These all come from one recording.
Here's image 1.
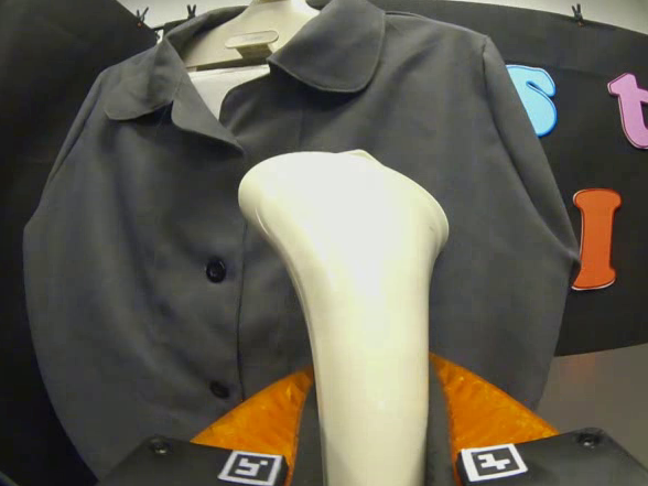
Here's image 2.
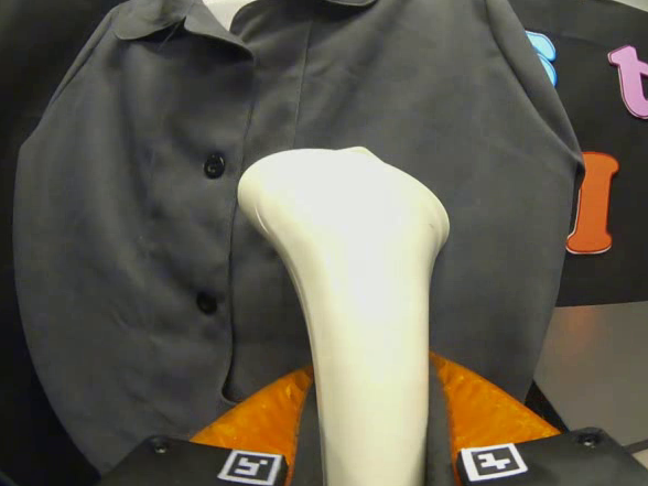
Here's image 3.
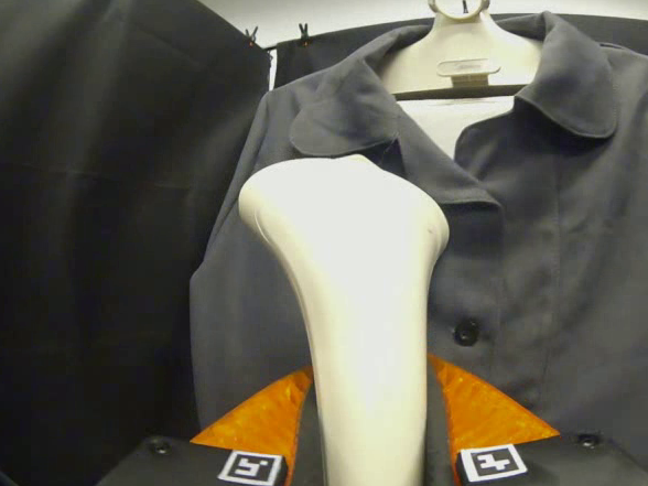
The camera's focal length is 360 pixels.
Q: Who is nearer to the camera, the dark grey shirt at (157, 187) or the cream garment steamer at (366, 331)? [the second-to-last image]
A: That's the cream garment steamer.
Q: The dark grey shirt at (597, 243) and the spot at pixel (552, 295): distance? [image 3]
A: Around 0.046 m, point to point.
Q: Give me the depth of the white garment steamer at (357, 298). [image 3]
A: It's 0.119 m away.
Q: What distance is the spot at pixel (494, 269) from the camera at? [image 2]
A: Close to 0.185 m.
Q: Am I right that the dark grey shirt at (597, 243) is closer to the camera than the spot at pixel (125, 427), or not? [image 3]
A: yes
